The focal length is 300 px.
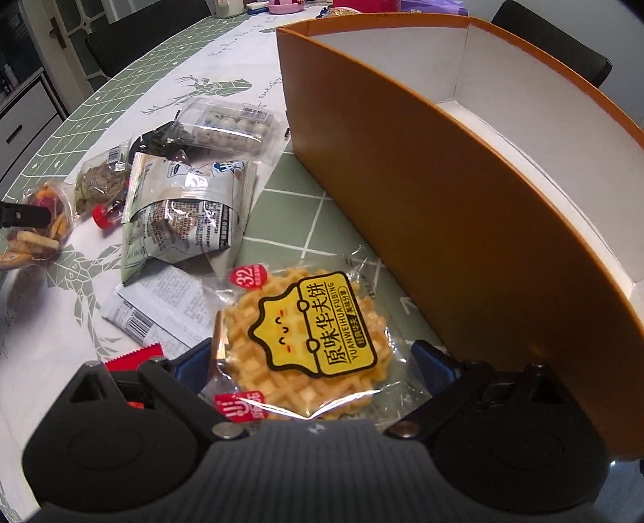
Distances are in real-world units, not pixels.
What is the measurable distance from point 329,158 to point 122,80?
571 millimetres

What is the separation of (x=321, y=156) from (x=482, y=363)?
0.163 m

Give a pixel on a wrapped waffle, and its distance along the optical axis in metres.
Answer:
[302,334], 0.131 metres

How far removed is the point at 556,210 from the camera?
0.206ft

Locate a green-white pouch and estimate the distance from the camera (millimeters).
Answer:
(181,213), 165 millimeters

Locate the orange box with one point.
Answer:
(462,209)

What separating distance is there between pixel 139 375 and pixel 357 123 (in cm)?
13.9

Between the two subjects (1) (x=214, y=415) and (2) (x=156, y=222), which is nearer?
(1) (x=214, y=415)

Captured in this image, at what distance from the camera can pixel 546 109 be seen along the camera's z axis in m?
0.185

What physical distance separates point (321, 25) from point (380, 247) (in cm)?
16.2

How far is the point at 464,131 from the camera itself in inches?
3.13

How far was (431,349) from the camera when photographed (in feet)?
0.372

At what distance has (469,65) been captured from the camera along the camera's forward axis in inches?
9.11

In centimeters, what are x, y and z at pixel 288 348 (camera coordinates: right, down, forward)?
(-1.3, 3.3, 12.6)

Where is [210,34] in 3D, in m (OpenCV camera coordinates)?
(-0.247, -0.541, 0.495)

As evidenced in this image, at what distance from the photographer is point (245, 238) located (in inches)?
8.08

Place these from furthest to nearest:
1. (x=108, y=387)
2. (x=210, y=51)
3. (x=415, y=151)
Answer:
(x=210, y=51) → (x=415, y=151) → (x=108, y=387)

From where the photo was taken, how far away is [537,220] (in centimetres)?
7.0

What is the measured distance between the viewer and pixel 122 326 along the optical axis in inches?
6.59

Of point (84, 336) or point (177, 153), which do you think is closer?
point (84, 336)
